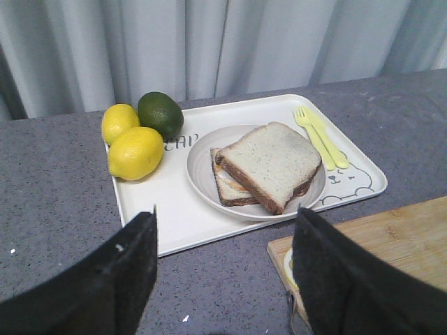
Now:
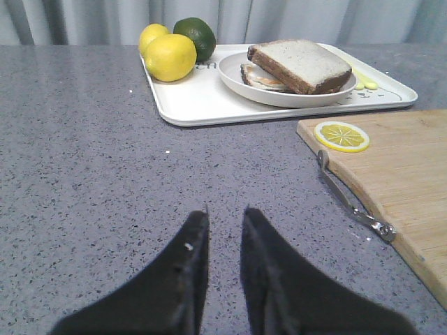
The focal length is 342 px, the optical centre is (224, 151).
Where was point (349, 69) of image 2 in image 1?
[319, 162]
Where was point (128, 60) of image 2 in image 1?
[92, 140]
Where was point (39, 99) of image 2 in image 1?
out of view
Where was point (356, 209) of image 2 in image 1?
out of view
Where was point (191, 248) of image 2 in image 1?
on the gripper
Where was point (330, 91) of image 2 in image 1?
[300, 196]
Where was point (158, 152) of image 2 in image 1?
hidden
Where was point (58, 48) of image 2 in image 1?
[15, 127]
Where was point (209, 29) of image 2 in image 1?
[175, 108]
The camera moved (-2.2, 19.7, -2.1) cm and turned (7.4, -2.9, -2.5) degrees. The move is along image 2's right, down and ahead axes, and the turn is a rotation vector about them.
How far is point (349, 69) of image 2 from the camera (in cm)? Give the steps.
Same point in image 1: (319, 162)
Lens distortion: small
With the camera's turn undone = (319, 162) rotated by (-7.4, 2.9, 2.5) degrees = (338, 212)
Disparity in y = 212 - 69 = 143 px
Pixels from centre = 212 - 151 = 61 px
Depth = (focal length * move down - pixels from centre * move ahead) / disparity = (342 * 19.7 - 61 * (-2.1)) / 143 = (6737.4 - (-128.1)) / 143 = 6865.5 / 143 = 48.0 cm
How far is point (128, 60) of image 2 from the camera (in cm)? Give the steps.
Same point in image 1: (92, 140)
Lens distortion: small
With the camera's turn undone = (92, 140) rotated by (-7.4, 2.9, 2.5) degrees = (111, 179)
Disparity in y = 179 - 60 = 119 px
Pixels from centre = 179 - 151 = 28 px
Depth = (focal length * move down - pixels from centre * move ahead) / disparity = (342 * 19.7 - 28 * (-2.1)) / 119 = (6737.4 - (-58.8)) / 119 = 6796.2 / 119 = 57.1 cm
